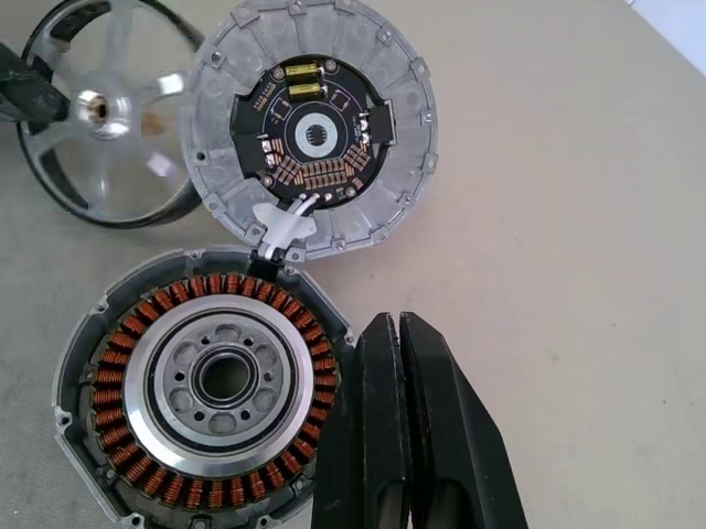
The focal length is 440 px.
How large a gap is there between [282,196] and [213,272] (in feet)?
0.125

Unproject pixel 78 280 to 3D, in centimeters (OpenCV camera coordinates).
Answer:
(-10.1, 0.6, 16.3)

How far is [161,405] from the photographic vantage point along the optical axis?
13.1 cm

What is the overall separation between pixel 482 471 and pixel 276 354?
9.7 centimetres

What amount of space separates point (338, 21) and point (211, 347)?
119 mm

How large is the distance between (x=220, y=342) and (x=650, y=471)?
0.195 meters

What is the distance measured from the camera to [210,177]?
149 mm

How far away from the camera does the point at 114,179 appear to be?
0.180 metres

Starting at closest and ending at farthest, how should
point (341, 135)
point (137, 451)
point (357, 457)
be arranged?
point (357, 457), point (137, 451), point (341, 135)

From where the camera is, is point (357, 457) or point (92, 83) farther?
point (92, 83)

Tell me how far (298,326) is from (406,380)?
0.269 feet

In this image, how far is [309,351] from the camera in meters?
0.154

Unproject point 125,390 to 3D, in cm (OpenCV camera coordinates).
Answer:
(-6.7, 3.8, 13.0)

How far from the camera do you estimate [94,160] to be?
0.178 m

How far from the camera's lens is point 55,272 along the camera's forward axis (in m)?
0.161

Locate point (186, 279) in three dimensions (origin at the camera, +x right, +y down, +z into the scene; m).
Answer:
(-0.058, 0.006, 0.158)

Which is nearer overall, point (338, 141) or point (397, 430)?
point (397, 430)

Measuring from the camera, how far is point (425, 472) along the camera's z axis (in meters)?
0.064

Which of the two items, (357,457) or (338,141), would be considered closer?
(357,457)

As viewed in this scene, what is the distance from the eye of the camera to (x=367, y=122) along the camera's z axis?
0.164 meters

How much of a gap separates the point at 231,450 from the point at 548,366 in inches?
5.82

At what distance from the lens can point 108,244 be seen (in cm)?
17.1

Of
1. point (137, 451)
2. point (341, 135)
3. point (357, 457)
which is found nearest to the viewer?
point (357, 457)
